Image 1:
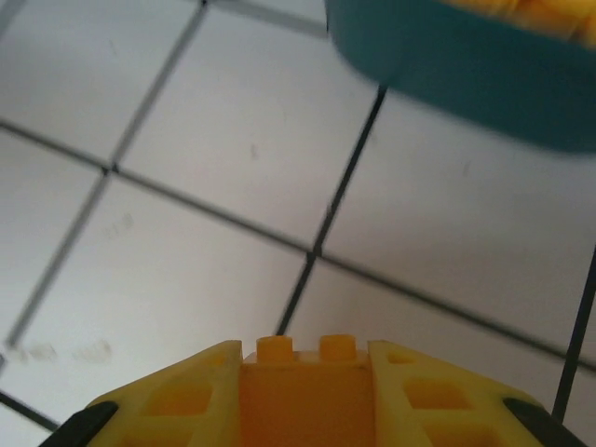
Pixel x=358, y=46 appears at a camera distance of 0.14 m.
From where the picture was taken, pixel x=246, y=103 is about 0.17 m away.
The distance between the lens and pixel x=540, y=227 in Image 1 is 0.14 m.
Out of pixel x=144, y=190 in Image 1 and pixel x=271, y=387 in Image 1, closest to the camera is pixel x=271, y=387 in Image 1.
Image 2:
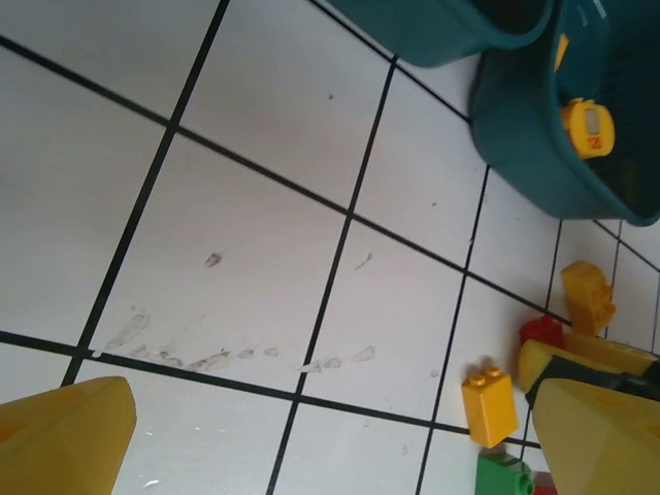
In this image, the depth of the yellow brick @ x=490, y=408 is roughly 0.26 m.
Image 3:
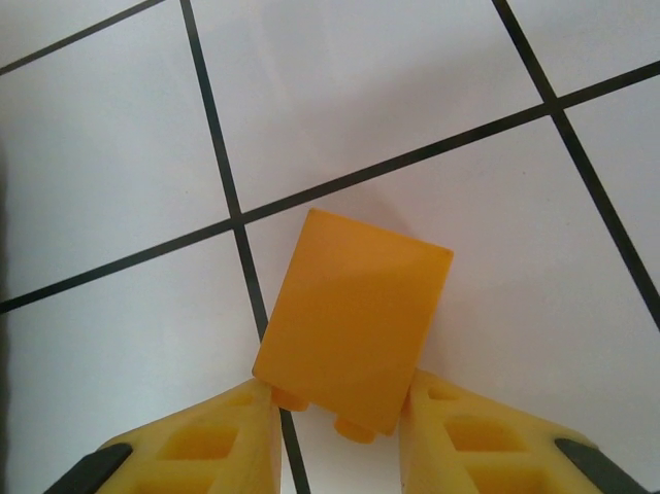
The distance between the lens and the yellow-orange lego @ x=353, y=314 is 0.08 m.
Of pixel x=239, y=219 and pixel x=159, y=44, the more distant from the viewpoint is pixel x=159, y=44.
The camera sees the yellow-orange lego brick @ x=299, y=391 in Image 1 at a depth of 0.09 m.
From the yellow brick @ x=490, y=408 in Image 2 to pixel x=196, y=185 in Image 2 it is 0.22 m.
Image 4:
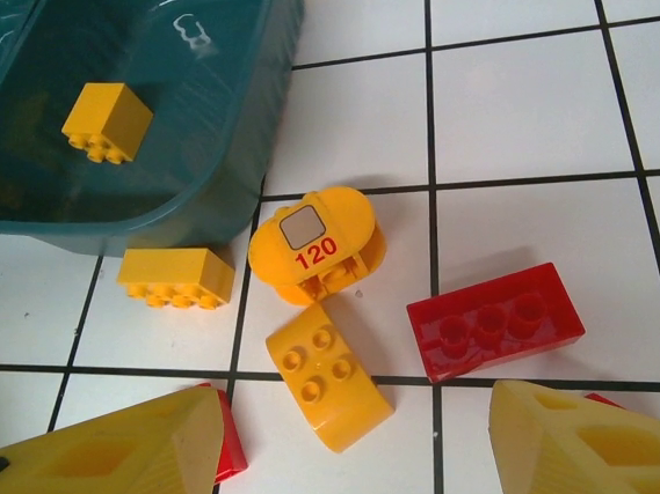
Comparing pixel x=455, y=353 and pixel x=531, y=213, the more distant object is pixel x=531, y=213.
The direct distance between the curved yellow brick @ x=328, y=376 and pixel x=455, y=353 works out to 0.05 m.
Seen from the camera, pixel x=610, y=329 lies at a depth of 0.19 m.
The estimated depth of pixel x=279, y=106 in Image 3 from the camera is 0.13 m.
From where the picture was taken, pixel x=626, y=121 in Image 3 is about 0.11 m away.
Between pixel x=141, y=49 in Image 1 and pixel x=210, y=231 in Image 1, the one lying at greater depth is pixel x=141, y=49 in Image 1.
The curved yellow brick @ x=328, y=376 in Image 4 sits 0.20 m from the camera.
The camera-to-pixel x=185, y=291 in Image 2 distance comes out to 0.18 m.
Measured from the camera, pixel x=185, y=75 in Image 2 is 0.18 m away.
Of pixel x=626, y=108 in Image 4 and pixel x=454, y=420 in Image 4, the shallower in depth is pixel x=454, y=420 in Image 4.
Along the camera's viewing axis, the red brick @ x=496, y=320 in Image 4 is 0.19 m out.
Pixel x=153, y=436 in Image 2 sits 0.17 m from the camera.
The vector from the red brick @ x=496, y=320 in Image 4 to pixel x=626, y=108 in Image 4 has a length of 0.14 m.
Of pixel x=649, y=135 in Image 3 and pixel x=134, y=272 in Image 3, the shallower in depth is pixel x=649, y=135 in Image 3.
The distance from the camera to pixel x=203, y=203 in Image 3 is 0.13 m.
